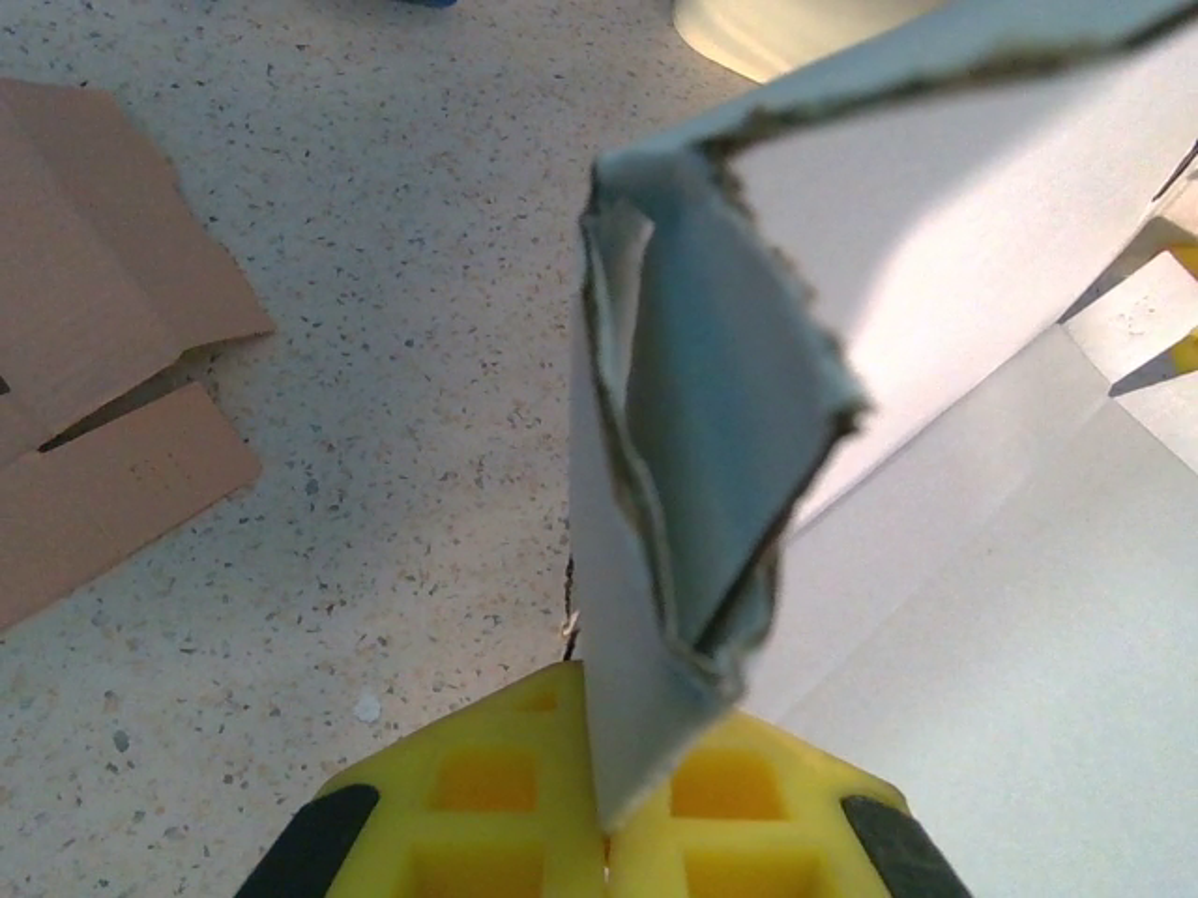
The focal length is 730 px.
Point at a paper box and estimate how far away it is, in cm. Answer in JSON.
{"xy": [115, 279], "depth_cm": 20.9}
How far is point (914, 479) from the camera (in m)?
0.179
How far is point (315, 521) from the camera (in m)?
0.231
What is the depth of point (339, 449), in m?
0.241
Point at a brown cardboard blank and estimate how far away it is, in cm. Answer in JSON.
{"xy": [85, 504], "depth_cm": 20.4}
